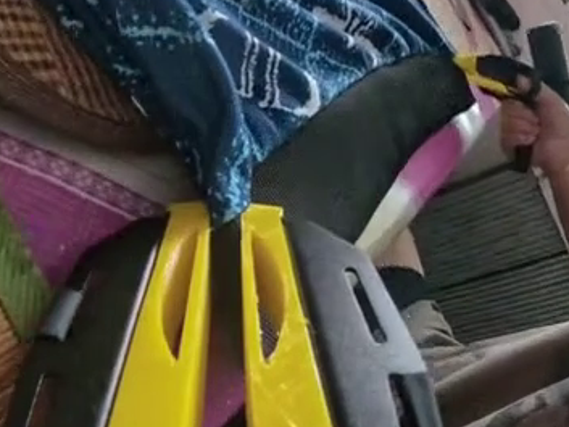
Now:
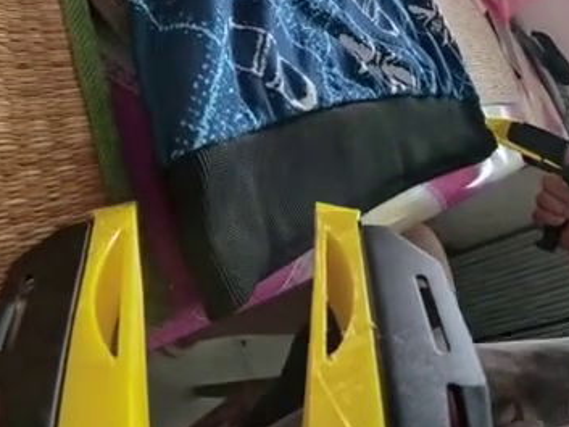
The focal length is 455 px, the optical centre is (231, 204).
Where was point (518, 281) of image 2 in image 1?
[471, 231]
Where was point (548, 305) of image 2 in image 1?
[509, 250]
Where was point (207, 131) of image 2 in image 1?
moved
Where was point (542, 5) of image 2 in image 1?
out of view
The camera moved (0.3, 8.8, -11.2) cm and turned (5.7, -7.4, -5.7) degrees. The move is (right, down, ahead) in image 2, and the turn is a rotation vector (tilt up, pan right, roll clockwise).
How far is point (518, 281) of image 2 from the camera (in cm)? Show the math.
Same point in image 1: (471, 231)
Lens distortion: too large to triangulate
Estimated depth ~ 199.5 cm
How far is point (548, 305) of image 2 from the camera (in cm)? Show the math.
Same point in image 1: (509, 250)
Lens distortion: too large to triangulate
Estimated depth ~ 189.1 cm
